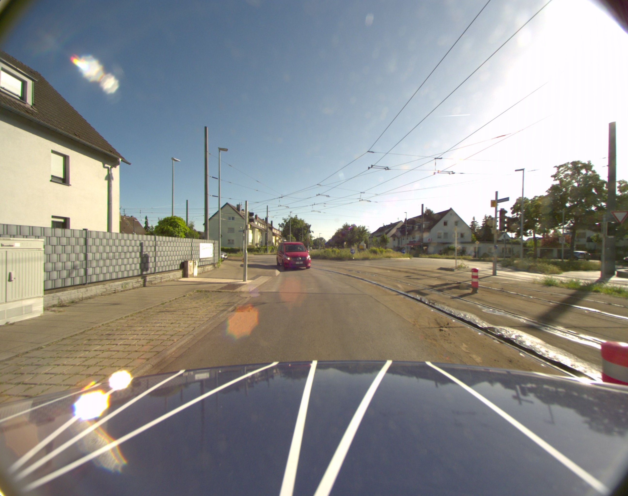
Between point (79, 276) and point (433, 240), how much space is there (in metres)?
55.7

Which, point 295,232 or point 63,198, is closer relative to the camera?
point 63,198

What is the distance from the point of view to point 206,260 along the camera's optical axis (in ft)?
40.3

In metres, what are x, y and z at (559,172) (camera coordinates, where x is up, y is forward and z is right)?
(10.81, 30.53, 33.75)

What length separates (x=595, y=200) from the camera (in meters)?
27.2

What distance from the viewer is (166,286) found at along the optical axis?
8713 mm

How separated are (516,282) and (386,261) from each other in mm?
11991

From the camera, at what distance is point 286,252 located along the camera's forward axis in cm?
1670

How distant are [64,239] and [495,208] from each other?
1694cm

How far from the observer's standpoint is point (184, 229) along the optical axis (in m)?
15.4

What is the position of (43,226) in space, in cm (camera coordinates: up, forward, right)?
(103, 961, -1182)

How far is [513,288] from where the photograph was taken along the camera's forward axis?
862cm

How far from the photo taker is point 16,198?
8.71m

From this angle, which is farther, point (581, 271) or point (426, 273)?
point (581, 271)

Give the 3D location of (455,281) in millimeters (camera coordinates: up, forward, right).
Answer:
(-1471, 10647, 6754)

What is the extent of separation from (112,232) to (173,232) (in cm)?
304

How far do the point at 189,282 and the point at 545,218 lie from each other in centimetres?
4370

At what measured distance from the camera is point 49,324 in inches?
178

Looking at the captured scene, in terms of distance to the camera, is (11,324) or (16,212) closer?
(11,324)

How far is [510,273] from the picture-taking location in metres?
14.5

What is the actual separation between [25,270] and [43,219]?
27.5ft

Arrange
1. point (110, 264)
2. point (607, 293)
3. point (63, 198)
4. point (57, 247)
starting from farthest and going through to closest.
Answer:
1. point (63, 198)
2. point (607, 293)
3. point (110, 264)
4. point (57, 247)

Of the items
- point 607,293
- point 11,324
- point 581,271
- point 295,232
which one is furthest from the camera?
point 295,232
